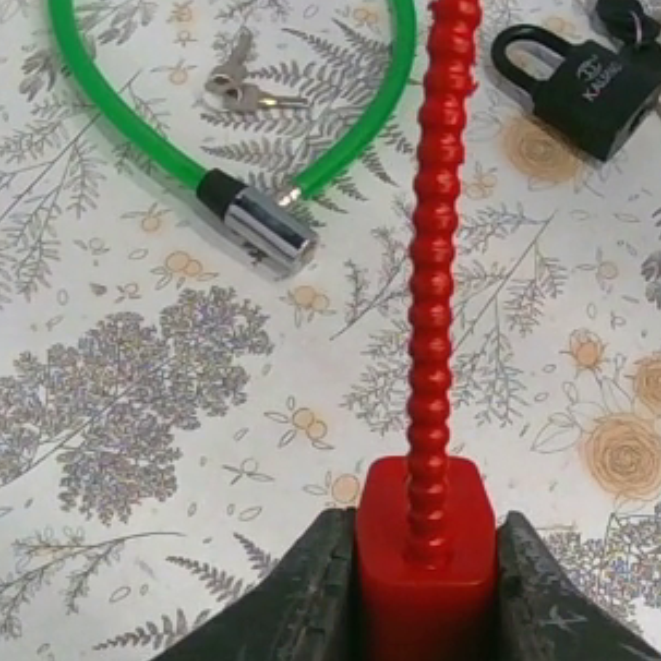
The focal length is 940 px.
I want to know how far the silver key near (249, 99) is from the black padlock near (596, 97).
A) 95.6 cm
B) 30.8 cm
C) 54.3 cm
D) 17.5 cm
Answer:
D)
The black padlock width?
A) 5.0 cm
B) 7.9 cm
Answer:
A)
